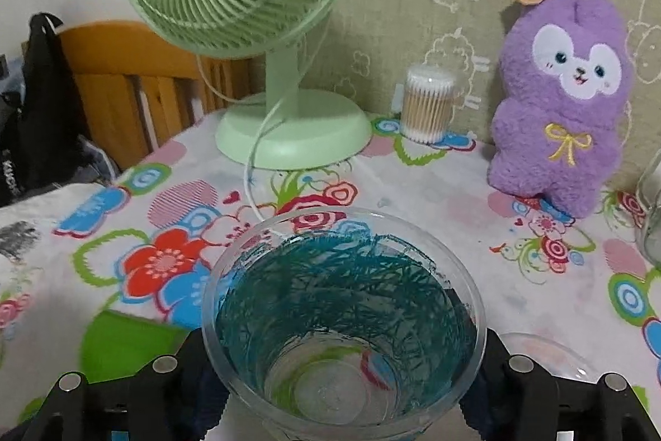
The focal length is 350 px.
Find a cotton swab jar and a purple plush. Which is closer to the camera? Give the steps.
Cotton swab jar: pixel (426, 103), depth: about 34.5 cm
Purple plush: pixel (562, 106), depth: about 24.2 cm
Compare the depths: 24.2 < 34.5
Answer: purple plush
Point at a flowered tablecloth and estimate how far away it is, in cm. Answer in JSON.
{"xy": [456, 218], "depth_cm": 27.4}
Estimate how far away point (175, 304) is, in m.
0.197
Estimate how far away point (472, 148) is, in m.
0.372
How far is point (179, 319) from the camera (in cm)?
18.8
